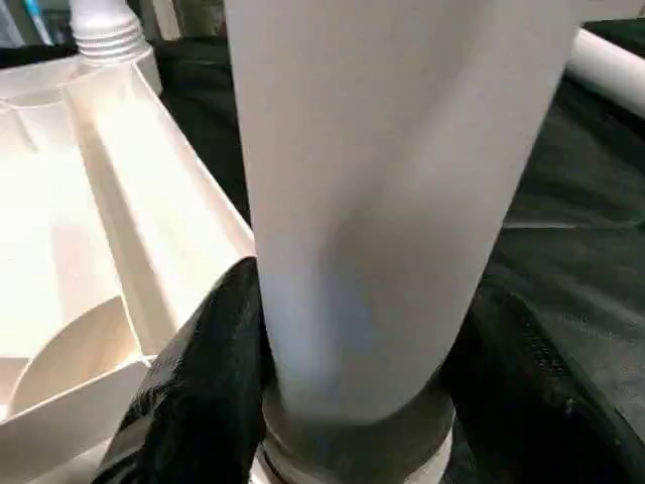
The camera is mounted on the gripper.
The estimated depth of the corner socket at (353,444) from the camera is 79 mm.
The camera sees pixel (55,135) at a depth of 236 mm.
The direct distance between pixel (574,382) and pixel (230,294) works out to 60 mm.
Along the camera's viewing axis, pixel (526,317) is 75 mm out.
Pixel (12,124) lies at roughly 231 mm from the camera.
